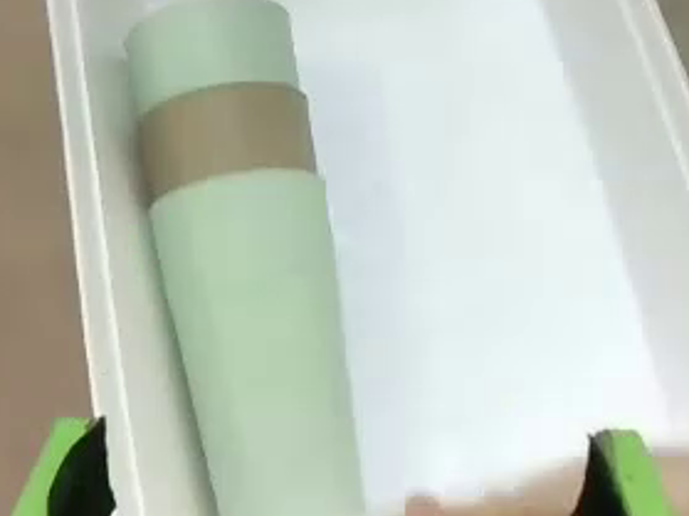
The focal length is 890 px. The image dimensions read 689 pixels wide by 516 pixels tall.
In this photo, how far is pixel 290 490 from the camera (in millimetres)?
327

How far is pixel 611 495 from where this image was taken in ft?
0.39

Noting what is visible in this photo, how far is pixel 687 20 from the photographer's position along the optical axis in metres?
1.93

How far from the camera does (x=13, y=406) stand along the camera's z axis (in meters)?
0.52

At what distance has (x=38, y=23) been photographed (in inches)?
27.41

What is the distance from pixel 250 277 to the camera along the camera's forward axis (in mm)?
336
